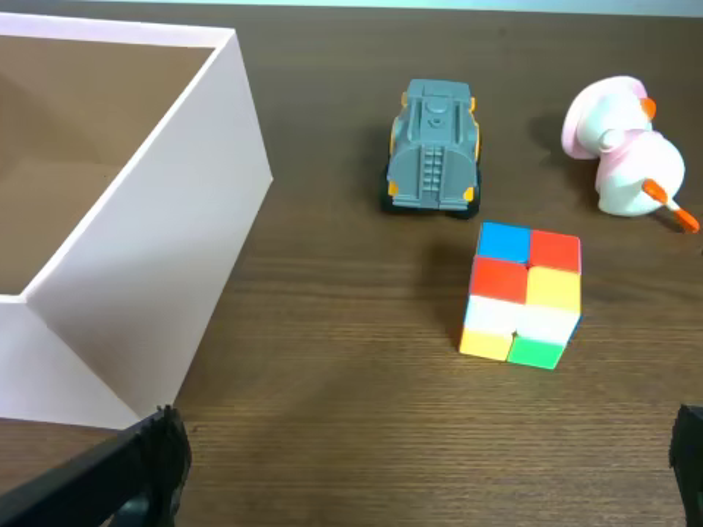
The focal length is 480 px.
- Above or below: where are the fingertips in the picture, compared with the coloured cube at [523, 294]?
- In the picture, the fingertips are below the coloured cube at [523, 294].
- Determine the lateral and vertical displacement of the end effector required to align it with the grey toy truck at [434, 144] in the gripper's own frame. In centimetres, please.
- Shift 0.8 centimetres right and 2.1 centimetres up.
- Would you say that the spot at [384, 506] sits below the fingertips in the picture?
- Yes.
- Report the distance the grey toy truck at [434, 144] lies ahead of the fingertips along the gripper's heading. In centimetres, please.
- It's 19.2 centimetres.
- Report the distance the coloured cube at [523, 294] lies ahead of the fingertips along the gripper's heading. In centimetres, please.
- It's 11.3 centimetres.
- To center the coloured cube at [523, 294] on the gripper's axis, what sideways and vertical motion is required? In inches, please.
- Go 1.8 inches right and 1.2 inches down.
